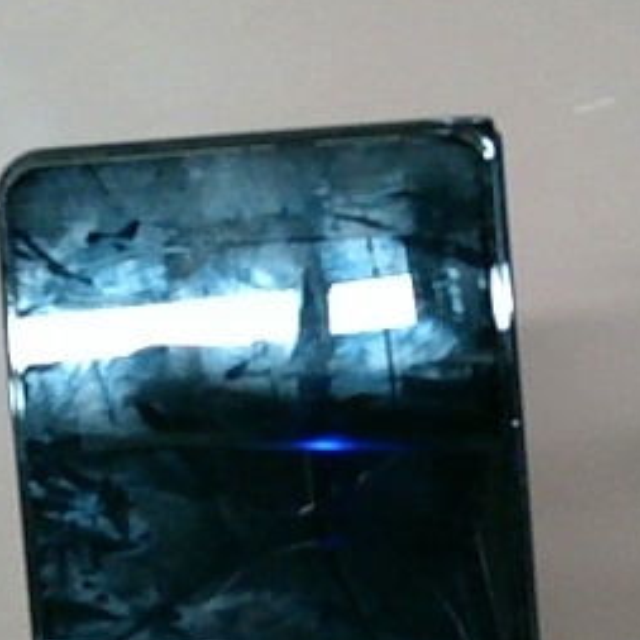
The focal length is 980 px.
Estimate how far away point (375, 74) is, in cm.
34.7
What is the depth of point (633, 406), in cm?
36.9
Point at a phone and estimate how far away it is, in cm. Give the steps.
Pixel: (261, 345)
Edge pixels: (30, 599), (530, 562)
Size in the image = √((530 − 30)² + (599 − 562)²) = 501 px
Actual size ≈ 7.0 cm
Distance from the camera = focal length × actual size / size in the image = 980 × 7.0 / 501 = 13.7 cm
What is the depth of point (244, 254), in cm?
13.7
